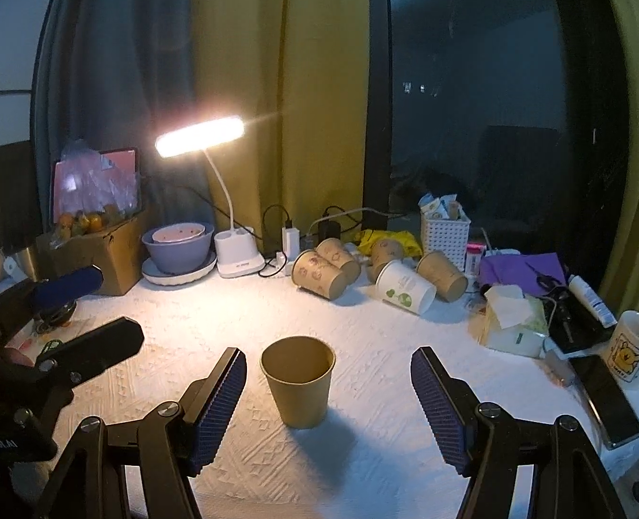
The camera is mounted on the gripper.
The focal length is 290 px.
Q1. What's the camera depth reading for the point at (x=200, y=385)? [centimetres] A rough figure will do. Answer in JSON.
A1. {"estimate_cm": 9}

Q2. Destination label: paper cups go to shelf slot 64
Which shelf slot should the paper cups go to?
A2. Slot 64

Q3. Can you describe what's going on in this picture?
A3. Black robot grippers reach over a cluttered table covered with a white textured cloth. One paper cup stands upright near the middle, while several others lie on their sides farther back. Bowls, a basket, a phone and other household items are spread around, with curtains and a dark window behind.

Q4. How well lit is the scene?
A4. A bright lamp lights the middle of the table, while the edges and background are fairly dim.

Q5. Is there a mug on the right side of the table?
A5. Yes, a white mug with a cartoon picture on it sits at the right edge.

Q6. The lit desk lamp @ (x=200, y=138) is how far from the camera? [centimetres] A rough figure will do. Answer in JSON.
A6. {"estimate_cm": 44}

Q7. which of the cardboard box @ (x=95, y=257) and the point at (x=406, y=143) does the camera see from farther away
Answer in JSON.
A7. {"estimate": "point at (x=406, y=143)"}

Q8. Depth check: which is nearer the camera, the tissue pack @ (x=513, y=324) or the white basket @ (x=444, y=233)? Answer in JSON.
A8. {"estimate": "tissue pack"}

